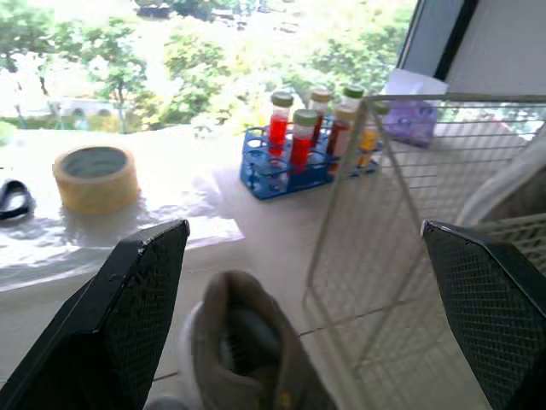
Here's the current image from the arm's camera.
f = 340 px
The spot at pixel <176, 172> is at a depth of 51.4 cm.
The spot at pixel <61, 172> and the spot at pixel <341, 377> sit about 39.5 cm from each other.
In camera coordinates, the spot at pixel <341, 377> has a depth of 29.7 cm.
From where the picture was taken, the spot at pixel <61, 172> is about 41.3 cm away.
The spot at pixel <151, 339> lies at roughly 7.4 cm from the camera.
Between the spot at pixel <132, 304> and the spot at pixel <219, 356>, the one that lies farther from the camera is the spot at pixel <219, 356>.
A straight line from the spot at pixel <275, 354> to the spot at pixel <132, 304> would be 18.7 cm long.
The spot at pixel <151, 339> lies at a distance from the spot at pixel <176, 172> of about 46.3 cm.
